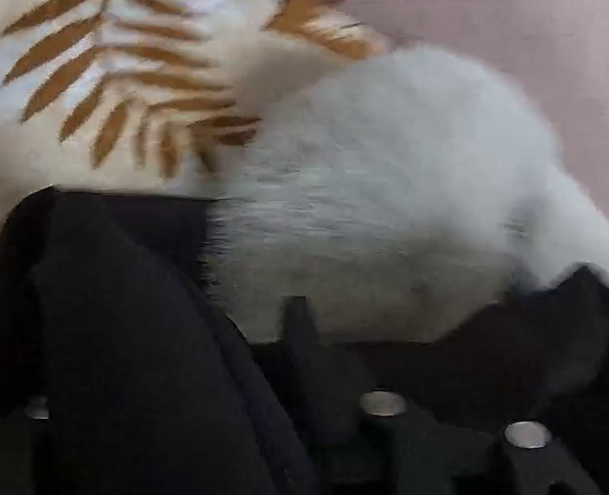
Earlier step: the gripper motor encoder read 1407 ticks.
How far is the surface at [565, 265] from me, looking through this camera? Roughly 24.8 centimetres.
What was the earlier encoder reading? 1407 ticks
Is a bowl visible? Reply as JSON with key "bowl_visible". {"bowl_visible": false}
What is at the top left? It is a pale cloth-like material with a brown leaf pattern.
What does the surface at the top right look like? It is a plain, dull pinkish surface.
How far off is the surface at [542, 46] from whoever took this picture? The depth is 33.7 centimetres.
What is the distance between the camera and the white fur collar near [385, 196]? That's 18.7 centimetres.
